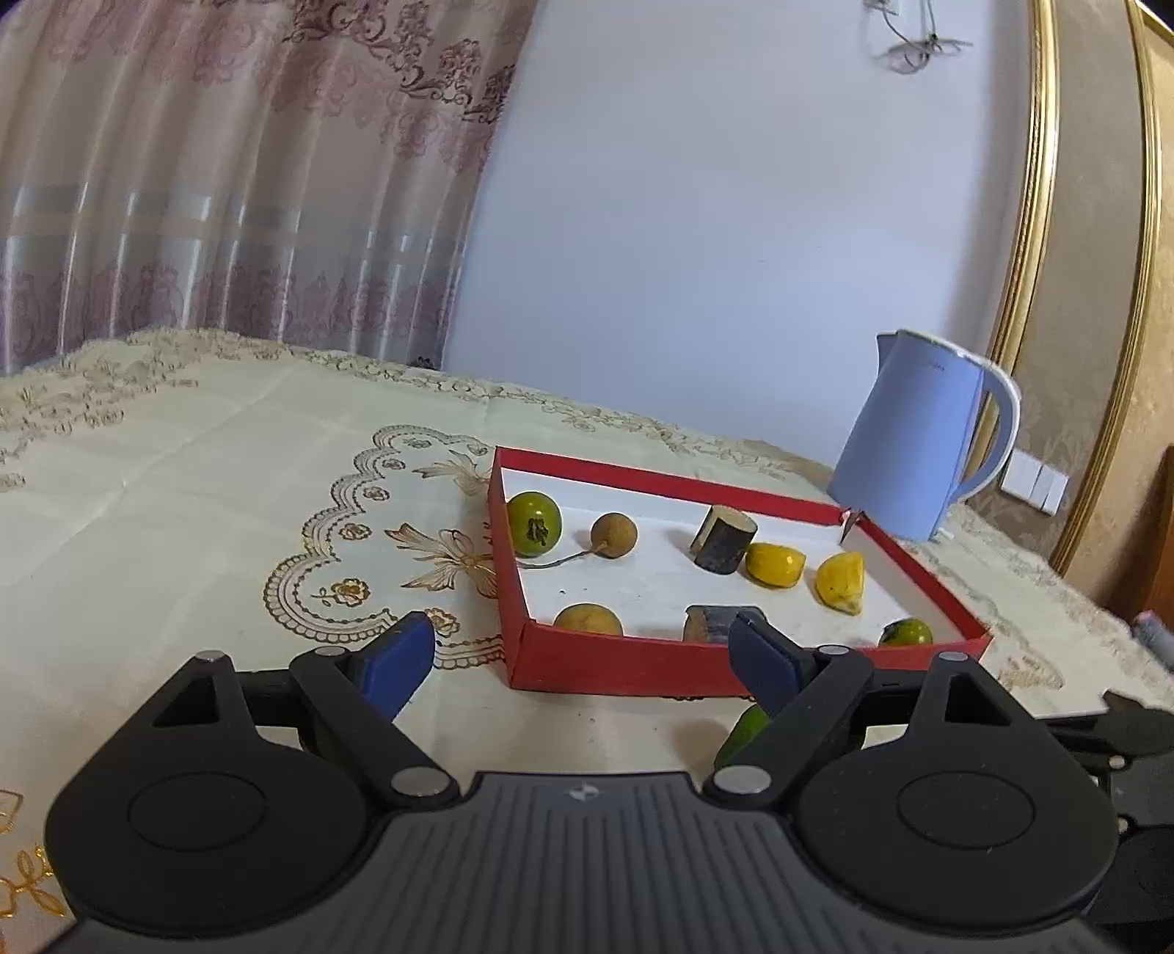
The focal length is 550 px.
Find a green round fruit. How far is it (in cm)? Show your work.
Pixel: (534, 522)
Endpoints: (530, 491), (541, 555)
Size in pixels = √((541 - 530)² + (555 - 491)²) = 65 px
True size ≈ 3.5 cm
Distance = focal length · true size / size in pixels = 550 · 3.5 / 65 = 29.6 cm
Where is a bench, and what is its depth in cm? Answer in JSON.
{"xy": [184, 500], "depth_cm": 24.8}
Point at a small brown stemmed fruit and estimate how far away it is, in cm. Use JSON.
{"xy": [613, 535], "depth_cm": 31.7}
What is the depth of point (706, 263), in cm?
116.8
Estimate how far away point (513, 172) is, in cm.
119.8
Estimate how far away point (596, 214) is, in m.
1.194
